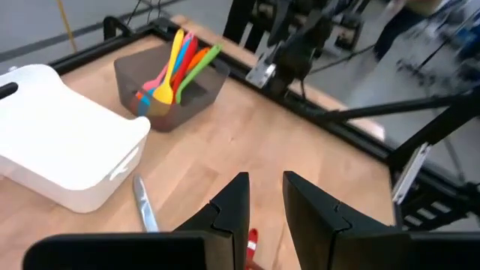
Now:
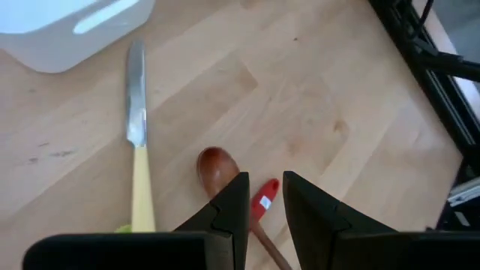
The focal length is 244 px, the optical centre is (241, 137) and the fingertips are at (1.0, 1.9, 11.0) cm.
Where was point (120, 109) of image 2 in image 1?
[136, 220]
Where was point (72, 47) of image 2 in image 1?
[105, 190]
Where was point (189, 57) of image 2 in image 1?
[170, 173]
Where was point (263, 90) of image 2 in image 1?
[224, 175]
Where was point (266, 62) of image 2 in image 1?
[219, 159]
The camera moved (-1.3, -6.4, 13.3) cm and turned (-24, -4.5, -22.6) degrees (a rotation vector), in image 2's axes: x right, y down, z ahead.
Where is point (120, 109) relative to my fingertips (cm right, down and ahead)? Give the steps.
Match in image 1: (136, 220)
Lens distortion: small
Corrected for the turn = (136, 220) rotated by (24, 4.5, 22.6) degrees = (156, 76)
Parallax in x = 156 - 120 = 36 px
Pixels from centre = 156 - 241 = -85 px
Depth = (focal length * move right - pixels from centre * move ahead) / parallax = (244 * (-1.3) - (-85) * 13.3) / 36 = (-317.2 - (-1130.5)) / 36 = 813.3 / 36 = 22.6 cm
Right of the camera ~ -11.4 cm
Down from the camera ~ -2.6 cm
Offset = (right, down, depth) - fingertips = (-11.4, -2.6, 22.6) - (1.0, 1.9, 11.0) = (-12.4, -4.5, 11.6) cm
Would closing now pinch that exact spot? no
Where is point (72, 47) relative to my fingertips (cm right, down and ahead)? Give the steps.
Match in image 1: (105, 190)
Lens distortion: small
Corrected for the turn = (105, 190) rotated by (24, 4.5, 22.6) degrees = (134, 35)
Parallax in x = 134 - 72 = 62 px
Pixels from centre = 134 - 241 = -107 px
Depth = (focal length * move right - pixels from centre * move ahead) / parallax = (244 * (-1.3) - (-107) * 13.3) / 62 = (-317.2 - (-1423.1)) / 62 = 1105.9 / 62 = 17.8 cm
Right of the camera ~ -12.6 cm
Down from the camera ~ -6.6 cm
Offset = (right, down, depth) - fingertips = (-12.6, -6.6, 17.8) - (1.0, 1.9, 11.0) = (-13.6, -8.5, 6.8) cm
Would closing now pinch that exact spot? no
